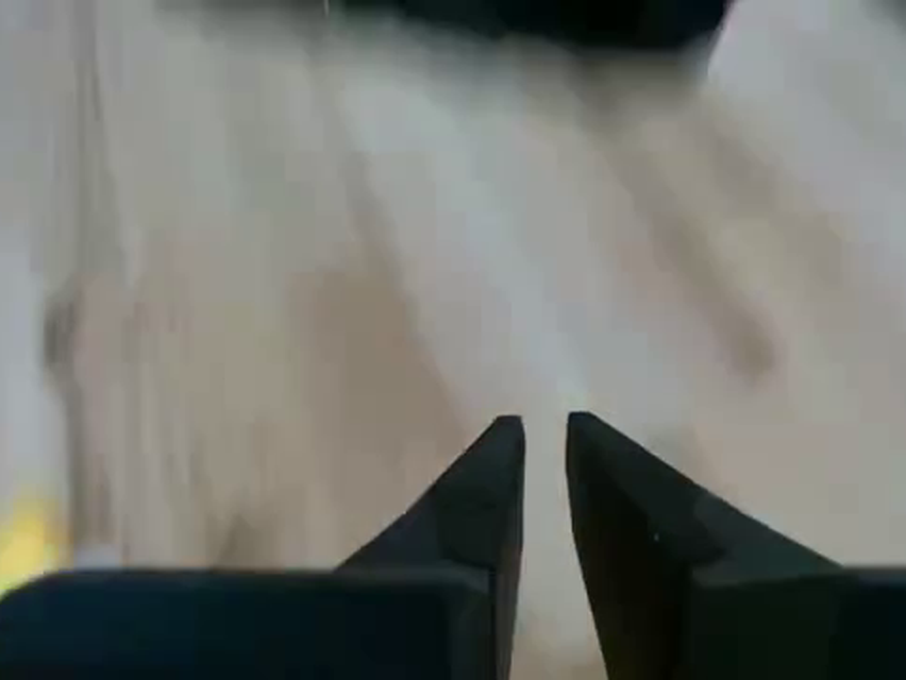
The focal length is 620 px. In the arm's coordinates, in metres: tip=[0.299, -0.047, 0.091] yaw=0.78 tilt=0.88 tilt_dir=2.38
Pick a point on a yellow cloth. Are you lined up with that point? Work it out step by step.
Yellow cloth: at (12, 550)
Going straight down, the gripper lands at: (542, 551)
Gap right in the image: about -0.170 m
Gap up in the image: about 0.000 m
Image right, in the arm's axes = (cos(yaw), sin(yaw)) = (cos(0.78), sin(0.78)) = (0.711, 0.703)
Image up, in the arm's axes = (-sin(yaw), cos(yaw)) = (-0.703, 0.711)
Move = gap right * image right + gap up * image up = -0.170 * (0.711, 0.703) + 0.000 * (-0.703, 0.711) = (-0.121, -0.120) m
New position = tip + move = (0.299, -0.047) + (-0.121, -0.120) = (0.178, -0.167) m
Distance to move = sqrt((-0.121)^2 + (-0.120)^2) = 0.170 m
Lined up (within 0.02 m)? 0.170 >= 0.02, so no
